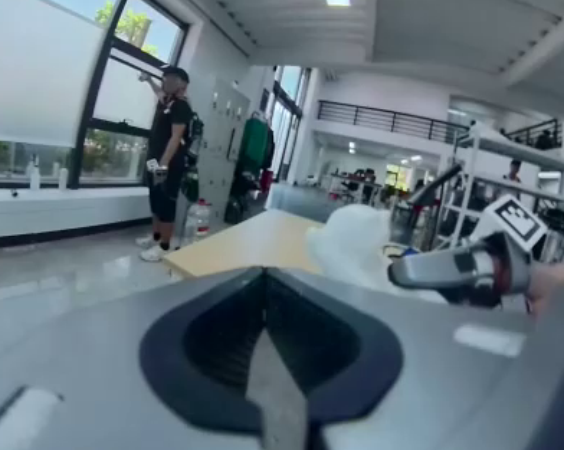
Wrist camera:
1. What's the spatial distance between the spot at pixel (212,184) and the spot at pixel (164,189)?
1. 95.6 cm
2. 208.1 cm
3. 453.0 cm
1. 95.6 cm
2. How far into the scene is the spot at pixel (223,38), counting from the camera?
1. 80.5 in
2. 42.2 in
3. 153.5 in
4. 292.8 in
1. 80.5 in
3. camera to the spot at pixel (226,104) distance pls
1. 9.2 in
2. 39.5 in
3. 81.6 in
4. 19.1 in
3. 81.6 in
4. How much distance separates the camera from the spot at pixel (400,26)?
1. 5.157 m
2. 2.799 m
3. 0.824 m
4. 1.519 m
4. 1.519 m
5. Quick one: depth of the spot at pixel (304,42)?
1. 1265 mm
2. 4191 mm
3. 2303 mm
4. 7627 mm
3. 2303 mm
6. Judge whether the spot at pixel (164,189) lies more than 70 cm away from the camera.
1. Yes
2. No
1. Yes
